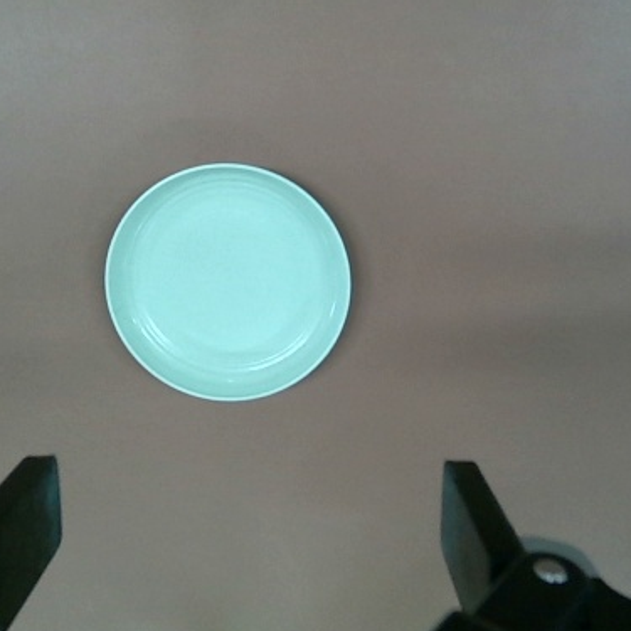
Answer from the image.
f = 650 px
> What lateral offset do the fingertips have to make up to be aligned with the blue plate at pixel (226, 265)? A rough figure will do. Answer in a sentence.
The sideways correction needed to align the end effector with the blue plate is 47 mm left.
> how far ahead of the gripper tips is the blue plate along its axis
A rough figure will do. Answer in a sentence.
The forward offset of the blue plate from the gripper's fingertips along the gripper's pointing direction is 381 mm.
